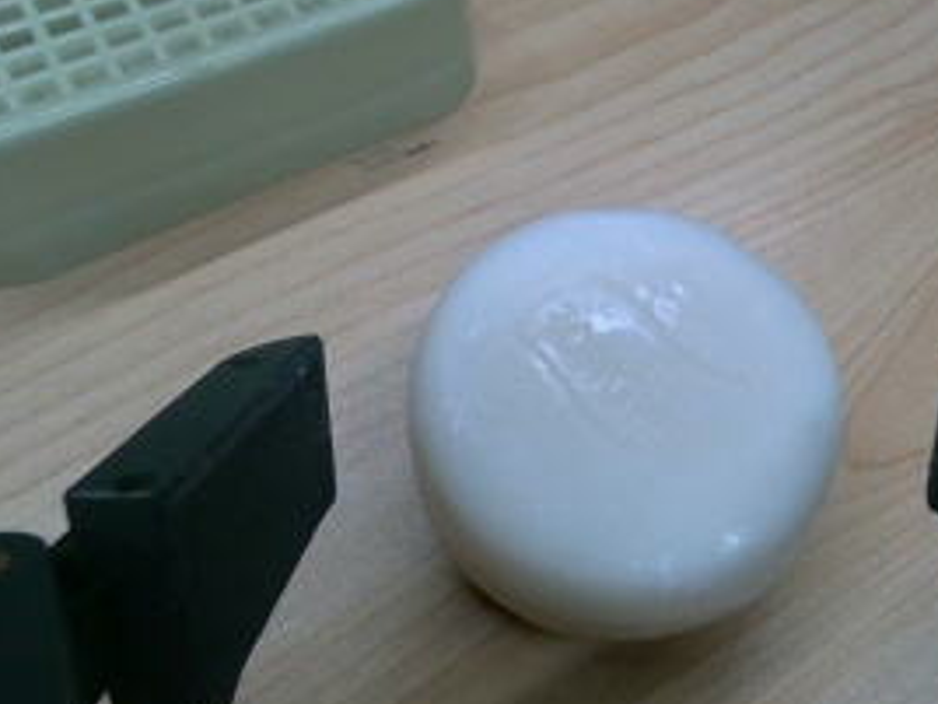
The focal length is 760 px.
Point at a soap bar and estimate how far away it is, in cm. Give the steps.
Position in the image: (624, 418)
Edges: (411, 425), (841, 425)
Size in pixels = 841 − 411 = 430 px
True size ≈ 6.1 cm
Depth = focal length × true size ÷ size in pixels = 760 × 6.1 ÷ 430 = 10.8 cm
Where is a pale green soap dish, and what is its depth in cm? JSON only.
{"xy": [302, 29], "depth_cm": 14.2}
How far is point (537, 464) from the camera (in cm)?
10.1
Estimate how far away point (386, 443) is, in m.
0.139
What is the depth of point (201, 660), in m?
0.066
